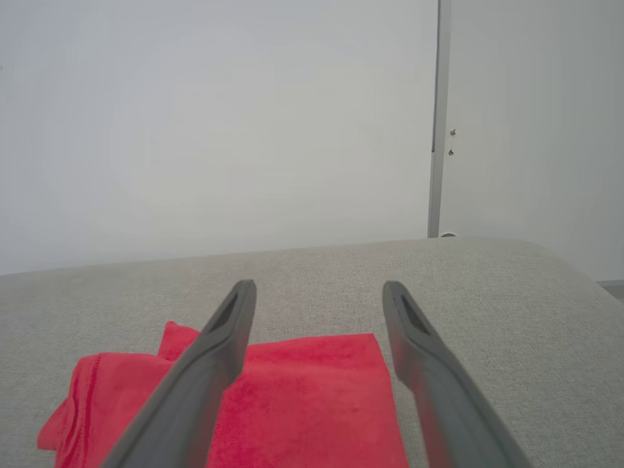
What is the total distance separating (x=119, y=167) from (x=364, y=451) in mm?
646

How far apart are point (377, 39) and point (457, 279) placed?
415mm

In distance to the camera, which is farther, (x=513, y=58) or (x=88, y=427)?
(x=513, y=58)

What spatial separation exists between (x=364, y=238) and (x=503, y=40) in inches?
16.89

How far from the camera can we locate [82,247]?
68.1 centimetres

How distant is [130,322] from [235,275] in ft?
0.43

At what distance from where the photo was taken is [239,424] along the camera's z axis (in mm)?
199

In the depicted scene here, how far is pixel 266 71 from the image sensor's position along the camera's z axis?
1.851 feet

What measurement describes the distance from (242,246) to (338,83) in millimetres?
361

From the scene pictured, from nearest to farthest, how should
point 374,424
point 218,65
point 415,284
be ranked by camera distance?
1. point 374,424
2. point 415,284
3. point 218,65

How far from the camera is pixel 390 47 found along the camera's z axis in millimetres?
546

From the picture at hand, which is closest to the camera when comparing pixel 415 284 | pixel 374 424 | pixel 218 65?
pixel 374 424

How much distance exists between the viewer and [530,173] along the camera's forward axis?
0.66m

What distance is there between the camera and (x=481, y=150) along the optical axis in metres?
0.65

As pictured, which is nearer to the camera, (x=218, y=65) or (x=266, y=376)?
(x=266, y=376)

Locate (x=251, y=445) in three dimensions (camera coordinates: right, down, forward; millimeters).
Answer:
(-38, 131, 188)

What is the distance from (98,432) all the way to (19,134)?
2.120 ft

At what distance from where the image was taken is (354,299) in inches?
13.47

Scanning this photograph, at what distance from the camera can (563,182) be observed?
66.6 cm

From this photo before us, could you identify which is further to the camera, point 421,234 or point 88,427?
point 421,234

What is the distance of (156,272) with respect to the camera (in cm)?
46.8

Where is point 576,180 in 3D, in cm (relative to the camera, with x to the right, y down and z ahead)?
(55.7, -11.4, 66.3)

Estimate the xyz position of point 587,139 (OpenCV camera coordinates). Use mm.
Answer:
(551, -190, 633)
